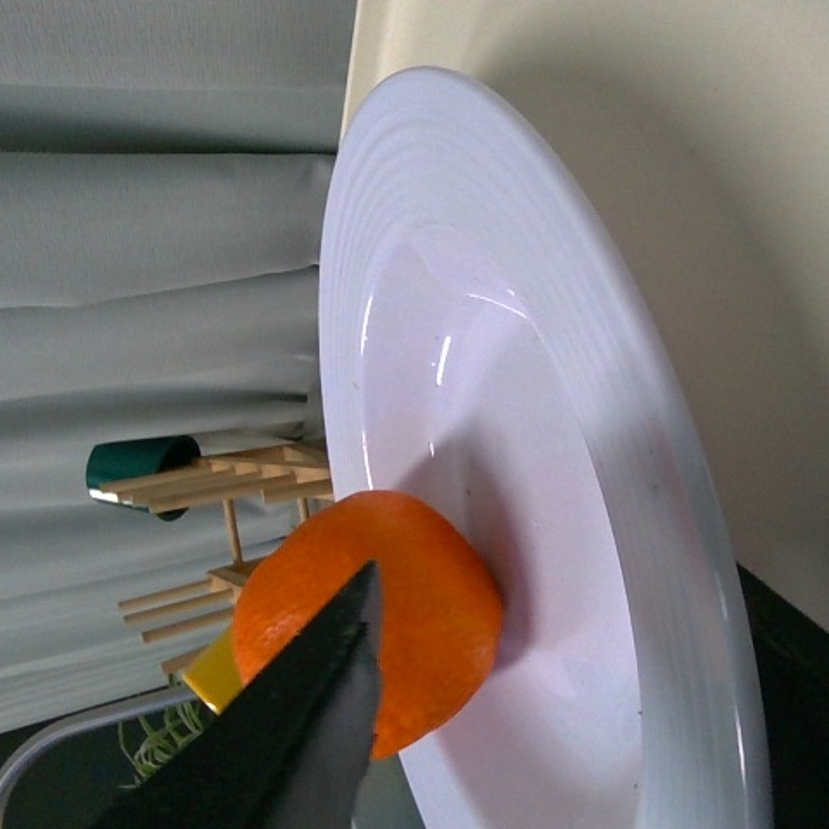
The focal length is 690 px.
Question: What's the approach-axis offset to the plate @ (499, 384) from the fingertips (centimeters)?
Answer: 8.0 centimeters along the approach axis.

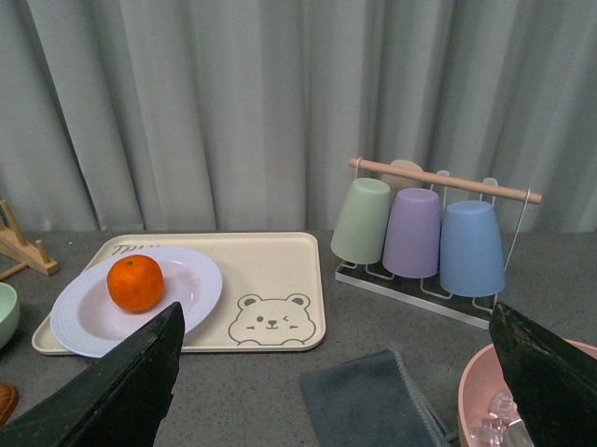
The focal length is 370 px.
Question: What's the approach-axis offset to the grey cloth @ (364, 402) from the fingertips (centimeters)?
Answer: 17.1 centimeters along the approach axis.

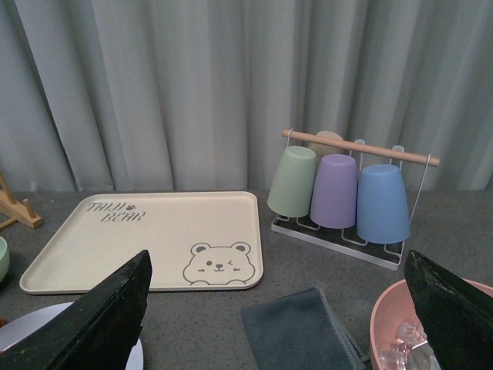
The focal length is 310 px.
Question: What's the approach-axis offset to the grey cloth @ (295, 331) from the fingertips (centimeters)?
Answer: 17.2 centimeters along the approach axis.

